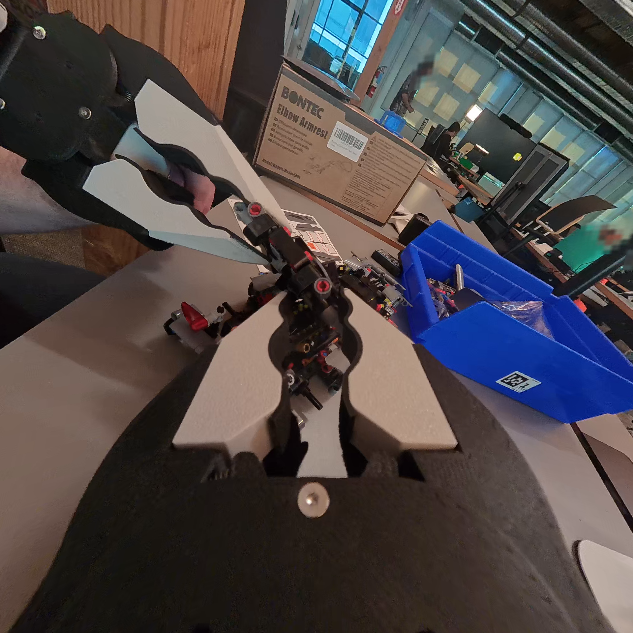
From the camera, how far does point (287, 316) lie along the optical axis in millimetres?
119

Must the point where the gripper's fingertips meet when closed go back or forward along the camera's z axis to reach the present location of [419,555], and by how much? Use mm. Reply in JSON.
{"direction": "back", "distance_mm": 110}

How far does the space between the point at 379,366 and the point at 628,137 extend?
27.058 ft

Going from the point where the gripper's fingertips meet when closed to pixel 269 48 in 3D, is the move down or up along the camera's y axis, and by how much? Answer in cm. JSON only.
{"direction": "up", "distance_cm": 89.3}

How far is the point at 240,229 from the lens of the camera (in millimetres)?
341

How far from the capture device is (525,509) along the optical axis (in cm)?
5.2

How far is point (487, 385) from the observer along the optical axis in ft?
1.135

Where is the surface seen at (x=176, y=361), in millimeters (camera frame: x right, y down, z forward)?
(-102, 32, 192)

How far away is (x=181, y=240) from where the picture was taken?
14.5 cm

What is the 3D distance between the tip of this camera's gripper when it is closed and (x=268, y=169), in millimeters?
416

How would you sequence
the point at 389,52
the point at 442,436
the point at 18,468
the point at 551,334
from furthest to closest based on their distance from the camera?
the point at 389,52, the point at 551,334, the point at 18,468, the point at 442,436

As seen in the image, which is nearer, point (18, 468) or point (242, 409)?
point (242, 409)

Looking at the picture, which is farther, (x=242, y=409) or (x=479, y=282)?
(x=479, y=282)

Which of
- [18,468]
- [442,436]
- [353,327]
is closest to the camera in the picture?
[442,436]

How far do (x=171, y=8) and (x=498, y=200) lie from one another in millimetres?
1539

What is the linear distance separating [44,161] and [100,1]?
376mm

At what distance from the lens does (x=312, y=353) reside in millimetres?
202

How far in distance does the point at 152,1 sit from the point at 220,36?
0.350ft

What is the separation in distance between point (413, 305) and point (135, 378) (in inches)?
12.01

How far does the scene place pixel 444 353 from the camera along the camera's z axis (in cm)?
31.7

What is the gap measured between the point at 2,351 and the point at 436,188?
1682 mm

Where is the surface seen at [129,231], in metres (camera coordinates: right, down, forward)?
(-0.101, -0.046, 0.143)

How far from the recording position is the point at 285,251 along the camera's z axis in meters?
0.124

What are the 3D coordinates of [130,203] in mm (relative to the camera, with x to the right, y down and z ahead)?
(-99, -60, 141)

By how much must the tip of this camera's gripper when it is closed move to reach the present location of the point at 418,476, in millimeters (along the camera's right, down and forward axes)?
(22, 50, -93)

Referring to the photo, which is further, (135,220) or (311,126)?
(311,126)

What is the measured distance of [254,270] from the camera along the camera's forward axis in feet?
0.977
